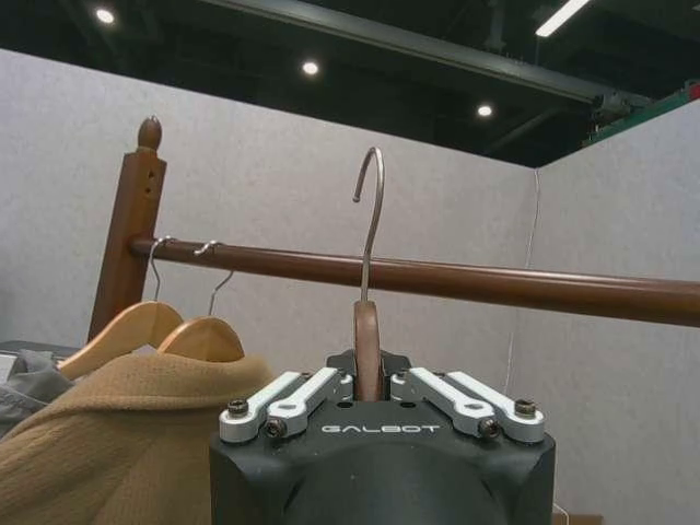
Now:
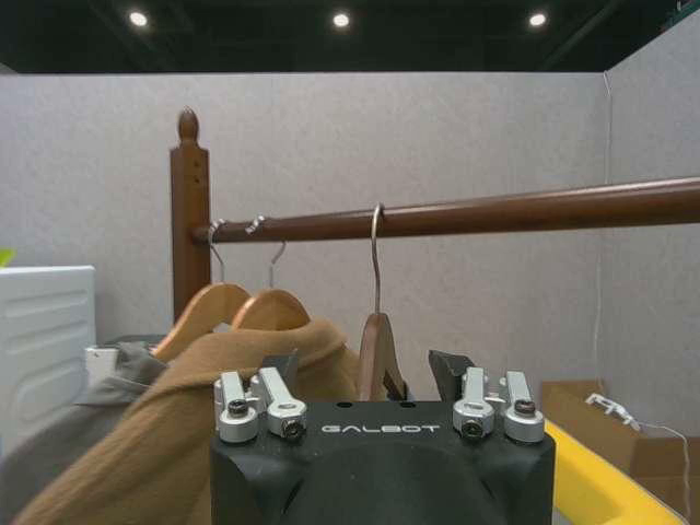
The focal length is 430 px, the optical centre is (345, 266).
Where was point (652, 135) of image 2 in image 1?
[568, 231]
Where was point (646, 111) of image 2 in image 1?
[566, 209]
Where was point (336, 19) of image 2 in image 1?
[306, 66]
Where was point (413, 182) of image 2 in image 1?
[355, 232]
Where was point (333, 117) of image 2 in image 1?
[288, 156]
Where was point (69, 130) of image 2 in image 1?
[0, 107]
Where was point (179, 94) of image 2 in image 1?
[136, 99]
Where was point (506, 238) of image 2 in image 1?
[433, 302]
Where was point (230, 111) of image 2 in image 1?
[186, 127]
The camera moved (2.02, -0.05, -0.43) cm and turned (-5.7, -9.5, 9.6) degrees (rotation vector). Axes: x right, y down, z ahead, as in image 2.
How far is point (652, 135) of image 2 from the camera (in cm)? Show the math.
Match in image 1: (568, 231)
Lens distortion: small
Corrected for the turn = (568, 231) rotated by (5.7, 9.5, -9.6) degrees = (659, 133)
Shift in x = 659 - 652 = 7 px, too small to triangulate
Estimated depth ≈ 167.3 cm
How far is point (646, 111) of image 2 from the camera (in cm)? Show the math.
Match in image 1: (566, 209)
Lens distortion: small
Corrected for the turn = (566, 209) rotated by (5.7, 9.5, -9.6) degrees = (653, 108)
Shift in x = 653 - 646 = 7 px, too small to triangulate
Estimated depth ≈ 169.8 cm
